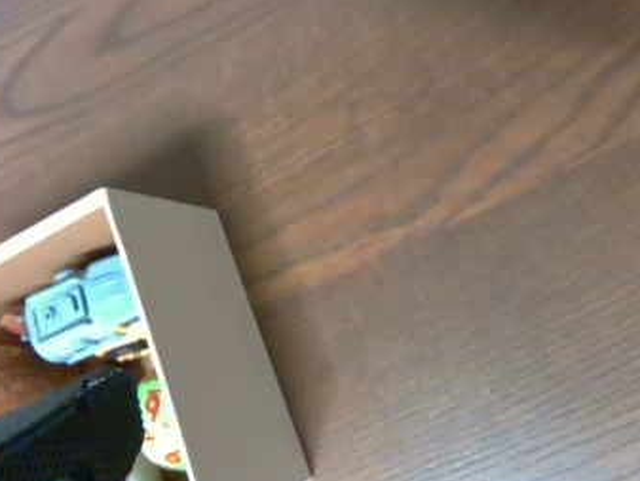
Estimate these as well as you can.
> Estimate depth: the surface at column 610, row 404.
~32.0 cm
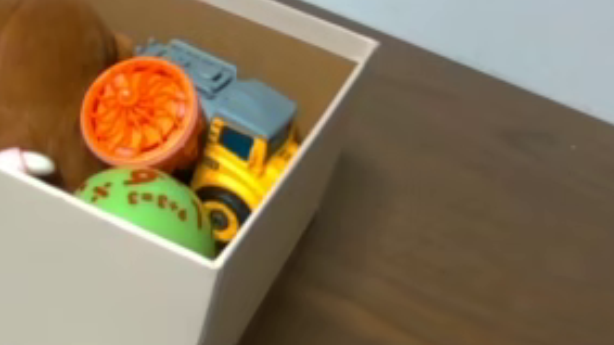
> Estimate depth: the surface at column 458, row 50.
~61.2 cm
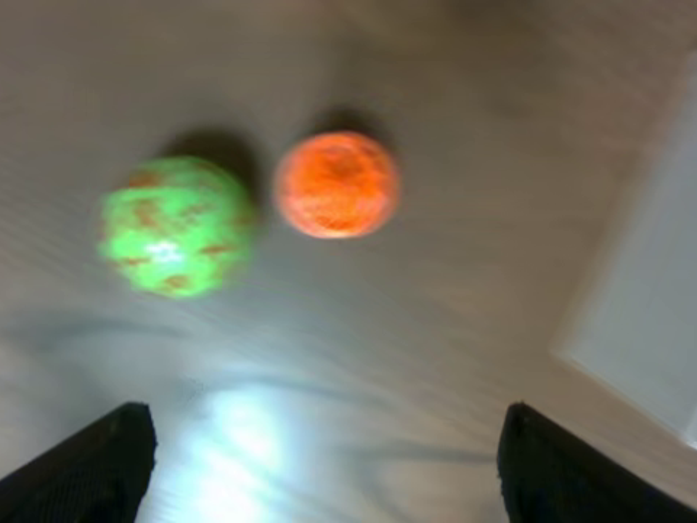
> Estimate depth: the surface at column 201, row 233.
~19.2 cm
